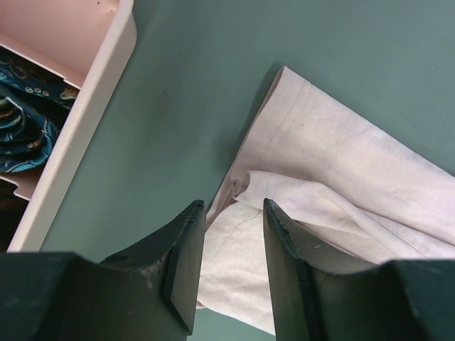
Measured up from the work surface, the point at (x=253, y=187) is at 0.04 metres.
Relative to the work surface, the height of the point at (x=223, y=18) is 0.00 metres.
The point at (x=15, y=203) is 0.06 metres above the work surface.
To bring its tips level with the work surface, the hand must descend 0.08 metres.
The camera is 0.22 metres above the work surface.
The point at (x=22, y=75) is 0.06 metres above the work surface.
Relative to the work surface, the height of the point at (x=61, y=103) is 0.06 metres.
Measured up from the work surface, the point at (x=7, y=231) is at 0.07 metres.
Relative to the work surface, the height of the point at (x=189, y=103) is 0.00 metres.
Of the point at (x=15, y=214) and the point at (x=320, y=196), the point at (x=320, y=196) is lower.
